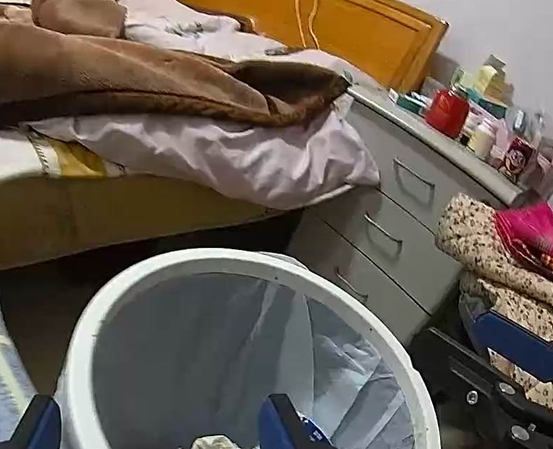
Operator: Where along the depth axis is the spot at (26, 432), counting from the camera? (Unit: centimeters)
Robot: It's roughly 8.0cm from the lens.
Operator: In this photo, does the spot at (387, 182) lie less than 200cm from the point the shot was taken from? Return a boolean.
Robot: True
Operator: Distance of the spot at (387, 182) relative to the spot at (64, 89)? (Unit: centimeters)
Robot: Around 61.5cm.
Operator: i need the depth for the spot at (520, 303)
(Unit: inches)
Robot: That's 21.4in.
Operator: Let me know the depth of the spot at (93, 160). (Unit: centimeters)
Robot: Looks like 62.6cm.
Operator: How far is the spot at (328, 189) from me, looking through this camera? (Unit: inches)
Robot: Depth: 34.7in.
